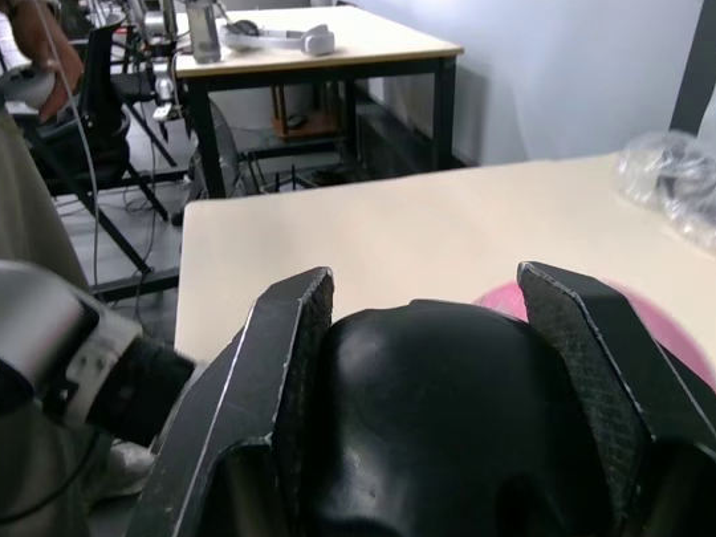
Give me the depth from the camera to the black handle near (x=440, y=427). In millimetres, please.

That's 66 millimetres.

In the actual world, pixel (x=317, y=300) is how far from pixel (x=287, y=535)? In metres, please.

About 0.035 metres.

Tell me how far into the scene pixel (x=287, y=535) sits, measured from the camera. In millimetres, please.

Looks like 62 millimetres.

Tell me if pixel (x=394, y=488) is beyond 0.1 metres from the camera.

No.

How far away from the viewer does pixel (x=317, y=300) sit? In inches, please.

About 3.4 inches from the camera.

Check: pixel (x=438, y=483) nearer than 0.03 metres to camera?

No.

